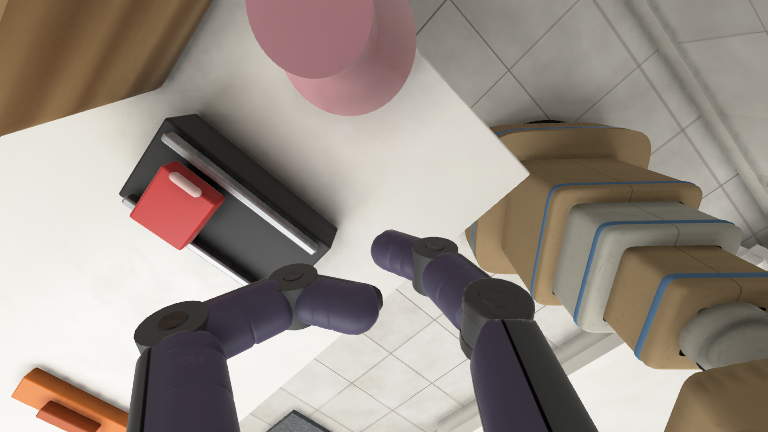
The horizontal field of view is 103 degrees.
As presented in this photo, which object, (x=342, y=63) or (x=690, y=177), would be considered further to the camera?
(x=690, y=177)

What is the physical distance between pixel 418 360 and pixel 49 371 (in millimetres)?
1446

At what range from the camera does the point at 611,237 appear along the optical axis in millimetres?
586

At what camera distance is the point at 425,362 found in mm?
1565

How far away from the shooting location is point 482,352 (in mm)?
73

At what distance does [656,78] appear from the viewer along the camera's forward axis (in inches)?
40.58

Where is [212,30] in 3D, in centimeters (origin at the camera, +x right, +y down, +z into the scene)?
(-11.7, -12.7, 21.0)

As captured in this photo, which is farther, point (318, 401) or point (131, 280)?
point (318, 401)

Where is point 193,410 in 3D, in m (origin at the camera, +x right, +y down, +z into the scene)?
(-0.037, 0.037, 0.059)

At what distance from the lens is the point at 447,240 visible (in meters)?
0.121

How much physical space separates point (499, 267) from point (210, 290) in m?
1.000

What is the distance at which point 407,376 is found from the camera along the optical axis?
5.273 ft

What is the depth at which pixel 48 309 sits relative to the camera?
310 mm

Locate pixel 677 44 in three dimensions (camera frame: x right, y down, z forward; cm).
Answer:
(89.5, -52.3, 93.9)

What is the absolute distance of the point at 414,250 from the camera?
4.51 inches

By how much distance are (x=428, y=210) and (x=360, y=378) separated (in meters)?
1.620

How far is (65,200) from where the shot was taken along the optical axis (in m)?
0.262

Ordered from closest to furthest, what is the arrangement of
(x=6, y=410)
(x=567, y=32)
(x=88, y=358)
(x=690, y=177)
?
(x=88, y=358) < (x=6, y=410) < (x=567, y=32) < (x=690, y=177)

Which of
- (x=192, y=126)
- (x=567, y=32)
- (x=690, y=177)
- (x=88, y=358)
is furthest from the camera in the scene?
(x=690, y=177)

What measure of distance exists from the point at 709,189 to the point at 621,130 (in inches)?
24.54

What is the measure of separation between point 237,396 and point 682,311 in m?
0.661

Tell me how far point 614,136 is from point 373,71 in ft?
3.548

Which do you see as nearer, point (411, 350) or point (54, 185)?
point (54, 185)
